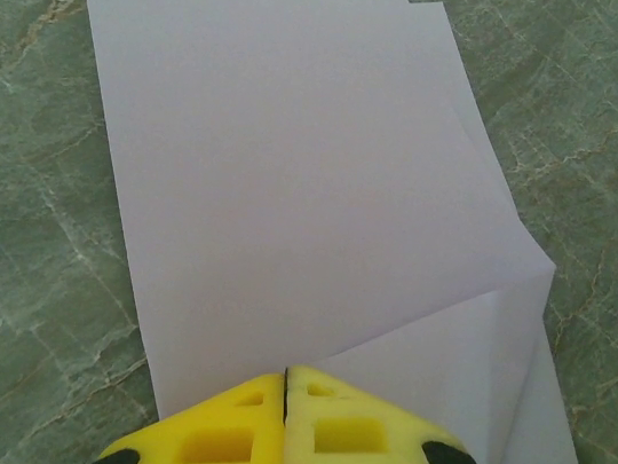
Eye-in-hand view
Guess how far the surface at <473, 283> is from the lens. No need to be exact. 12 cm
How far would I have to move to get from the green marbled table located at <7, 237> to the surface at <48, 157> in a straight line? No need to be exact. 2 cm
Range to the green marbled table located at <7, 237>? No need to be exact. 9 cm
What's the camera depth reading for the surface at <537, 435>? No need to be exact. 11 cm
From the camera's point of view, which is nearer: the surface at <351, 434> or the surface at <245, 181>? The surface at <351, 434>
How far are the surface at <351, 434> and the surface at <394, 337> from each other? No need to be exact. 4 cm
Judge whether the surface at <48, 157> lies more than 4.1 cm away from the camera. Yes
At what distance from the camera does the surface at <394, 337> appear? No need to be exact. 11 cm
